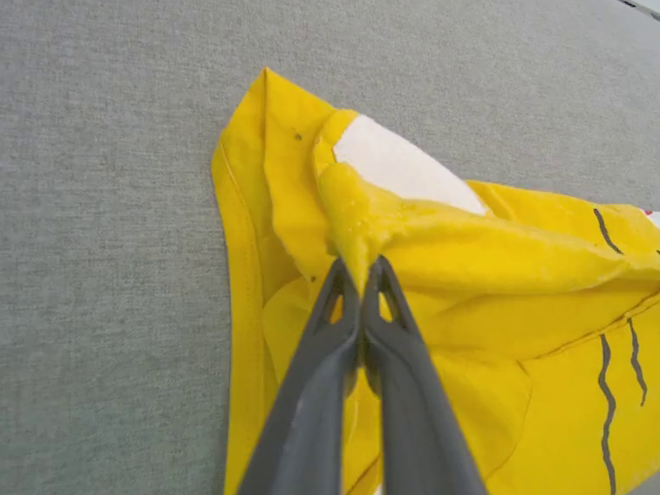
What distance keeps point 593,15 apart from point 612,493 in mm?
433

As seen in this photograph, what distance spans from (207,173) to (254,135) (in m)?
0.025

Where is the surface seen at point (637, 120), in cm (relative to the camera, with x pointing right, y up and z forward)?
(26.0, 10.8, 34.3)

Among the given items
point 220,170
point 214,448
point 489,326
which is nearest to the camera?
point 214,448

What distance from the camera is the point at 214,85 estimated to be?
0.187 m

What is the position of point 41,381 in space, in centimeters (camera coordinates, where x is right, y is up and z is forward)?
(-9.1, -4.2, 13.5)

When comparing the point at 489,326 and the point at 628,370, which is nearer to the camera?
the point at 489,326

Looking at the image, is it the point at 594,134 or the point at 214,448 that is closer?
the point at 214,448

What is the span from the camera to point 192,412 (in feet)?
0.490

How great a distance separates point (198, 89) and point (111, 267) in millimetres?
84

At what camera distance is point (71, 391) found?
13.8 cm

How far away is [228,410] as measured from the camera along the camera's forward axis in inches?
6.05

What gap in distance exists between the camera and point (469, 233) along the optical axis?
5.77 inches

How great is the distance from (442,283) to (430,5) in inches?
8.61

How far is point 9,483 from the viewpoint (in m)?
0.126

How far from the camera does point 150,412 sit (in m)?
0.145

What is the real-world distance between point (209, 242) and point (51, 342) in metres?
0.061

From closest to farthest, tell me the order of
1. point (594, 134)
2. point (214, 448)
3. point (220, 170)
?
point (214, 448) → point (220, 170) → point (594, 134)

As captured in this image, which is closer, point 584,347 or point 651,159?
point 584,347

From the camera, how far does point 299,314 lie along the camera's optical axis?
5.86 inches

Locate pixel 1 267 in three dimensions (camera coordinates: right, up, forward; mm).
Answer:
(-107, -6, 139)

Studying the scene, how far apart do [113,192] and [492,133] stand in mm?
205

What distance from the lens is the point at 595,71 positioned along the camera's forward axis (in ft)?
1.130
